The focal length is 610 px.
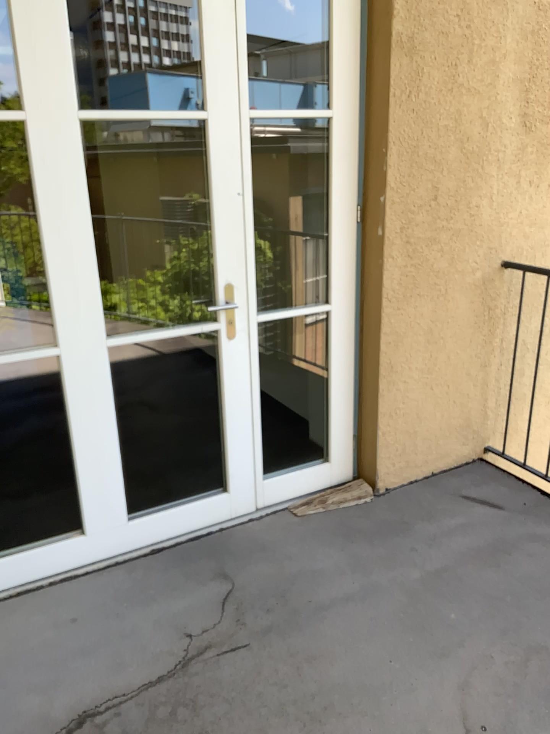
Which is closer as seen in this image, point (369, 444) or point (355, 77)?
point (355, 77)

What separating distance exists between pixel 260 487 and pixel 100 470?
76cm

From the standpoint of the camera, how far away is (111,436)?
238 cm

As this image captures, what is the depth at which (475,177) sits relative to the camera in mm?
2703

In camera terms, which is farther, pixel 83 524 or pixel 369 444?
pixel 369 444

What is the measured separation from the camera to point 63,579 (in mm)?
2412

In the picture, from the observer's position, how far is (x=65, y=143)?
79.8 inches

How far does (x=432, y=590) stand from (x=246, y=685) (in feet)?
2.55

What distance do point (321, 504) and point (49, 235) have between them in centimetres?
167

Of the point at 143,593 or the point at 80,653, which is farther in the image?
the point at 143,593

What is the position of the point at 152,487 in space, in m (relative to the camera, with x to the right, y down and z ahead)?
(-0.52, 0.54, 2.60)

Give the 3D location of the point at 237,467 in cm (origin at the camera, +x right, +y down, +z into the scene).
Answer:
(-16, 48, 271)

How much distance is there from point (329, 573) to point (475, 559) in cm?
59

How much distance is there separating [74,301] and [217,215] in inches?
24.8

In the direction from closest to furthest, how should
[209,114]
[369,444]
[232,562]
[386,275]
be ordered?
[209,114], [232,562], [386,275], [369,444]

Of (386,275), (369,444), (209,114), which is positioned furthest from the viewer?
(369,444)

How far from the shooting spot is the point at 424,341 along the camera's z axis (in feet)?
9.27

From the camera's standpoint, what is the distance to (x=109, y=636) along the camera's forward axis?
2107 millimetres

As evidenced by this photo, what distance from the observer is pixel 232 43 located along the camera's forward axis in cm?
220

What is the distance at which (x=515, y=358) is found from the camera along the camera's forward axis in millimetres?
3096

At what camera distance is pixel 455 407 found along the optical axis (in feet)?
10.0

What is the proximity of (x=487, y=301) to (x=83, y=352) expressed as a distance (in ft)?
6.20

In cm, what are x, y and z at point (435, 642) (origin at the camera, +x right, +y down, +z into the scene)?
(53, 93, 203)
